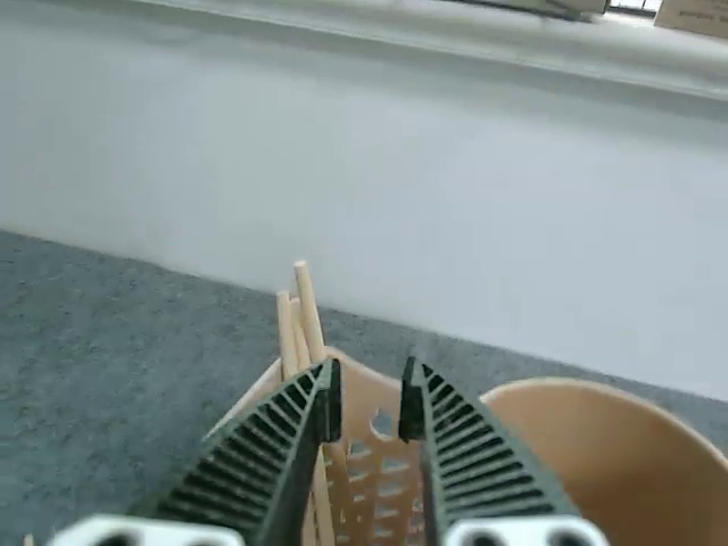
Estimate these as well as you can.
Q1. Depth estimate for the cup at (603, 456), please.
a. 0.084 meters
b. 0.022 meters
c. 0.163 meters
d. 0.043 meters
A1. c

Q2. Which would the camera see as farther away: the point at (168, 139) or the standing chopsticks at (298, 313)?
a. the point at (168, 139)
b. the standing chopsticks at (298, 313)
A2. a

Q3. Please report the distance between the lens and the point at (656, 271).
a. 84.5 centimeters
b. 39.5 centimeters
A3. b

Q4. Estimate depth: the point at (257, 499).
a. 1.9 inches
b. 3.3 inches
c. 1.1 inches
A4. b

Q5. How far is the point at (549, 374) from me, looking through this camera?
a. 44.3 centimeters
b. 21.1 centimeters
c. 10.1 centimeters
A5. a

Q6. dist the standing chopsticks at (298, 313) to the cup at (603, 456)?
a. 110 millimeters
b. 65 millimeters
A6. a

